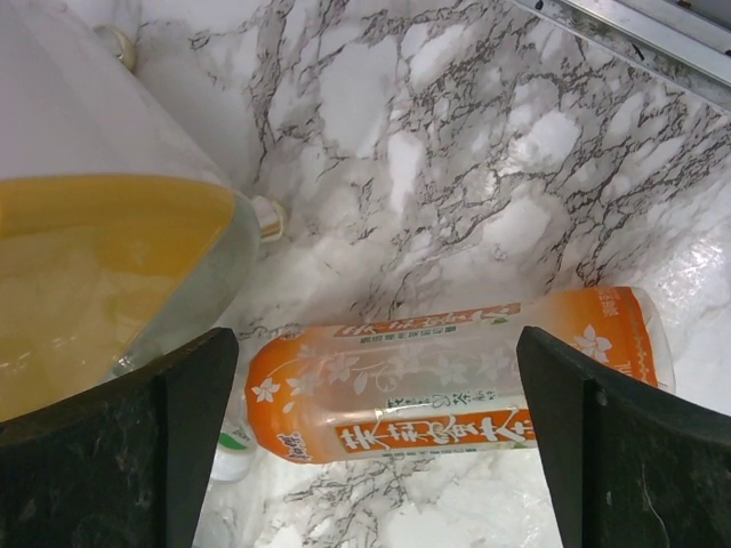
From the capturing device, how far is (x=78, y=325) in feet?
0.476

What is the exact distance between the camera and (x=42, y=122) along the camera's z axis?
119mm

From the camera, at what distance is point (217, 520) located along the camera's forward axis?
318 millimetres

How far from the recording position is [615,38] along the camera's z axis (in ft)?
0.689

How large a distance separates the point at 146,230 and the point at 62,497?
79 millimetres

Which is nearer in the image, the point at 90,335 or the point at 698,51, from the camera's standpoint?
the point at 90,335

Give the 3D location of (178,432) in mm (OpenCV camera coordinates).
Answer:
(-41, 35, 112)

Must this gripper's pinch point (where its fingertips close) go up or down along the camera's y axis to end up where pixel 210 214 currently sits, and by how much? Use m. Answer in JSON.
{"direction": "up", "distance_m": 0.038}

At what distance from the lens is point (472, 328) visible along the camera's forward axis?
201 millimetres

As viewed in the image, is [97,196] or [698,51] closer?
[97,196]

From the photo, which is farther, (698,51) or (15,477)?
(698,51)

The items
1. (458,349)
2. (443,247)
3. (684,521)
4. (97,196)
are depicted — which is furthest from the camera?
(443,247)

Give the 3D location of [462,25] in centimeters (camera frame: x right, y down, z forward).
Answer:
(4.5, -11.6, 22.9)

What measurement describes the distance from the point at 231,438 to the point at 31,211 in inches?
7.36

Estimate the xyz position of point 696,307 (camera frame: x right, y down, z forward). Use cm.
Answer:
(15.1, 1.5, 21.5)

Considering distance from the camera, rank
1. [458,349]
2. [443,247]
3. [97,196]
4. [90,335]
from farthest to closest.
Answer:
[443,247] → [458,349] → [90,335] → [97,196]

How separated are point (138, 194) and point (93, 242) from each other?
1.6cm

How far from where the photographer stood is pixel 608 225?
222mm

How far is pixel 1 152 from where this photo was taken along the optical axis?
10.4 centimetres

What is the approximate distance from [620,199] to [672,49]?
0.216 ft

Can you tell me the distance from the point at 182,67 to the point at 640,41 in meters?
0.229

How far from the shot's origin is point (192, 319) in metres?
0.216

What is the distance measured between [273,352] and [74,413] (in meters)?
0.142

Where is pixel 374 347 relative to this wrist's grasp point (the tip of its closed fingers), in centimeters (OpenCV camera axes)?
(0.1, 1.2, 6.3)

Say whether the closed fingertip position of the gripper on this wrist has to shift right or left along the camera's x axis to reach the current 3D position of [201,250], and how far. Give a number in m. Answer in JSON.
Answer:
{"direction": "left", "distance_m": 0.058}

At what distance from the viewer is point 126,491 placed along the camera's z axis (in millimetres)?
91

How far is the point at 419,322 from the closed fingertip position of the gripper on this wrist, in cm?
7.1
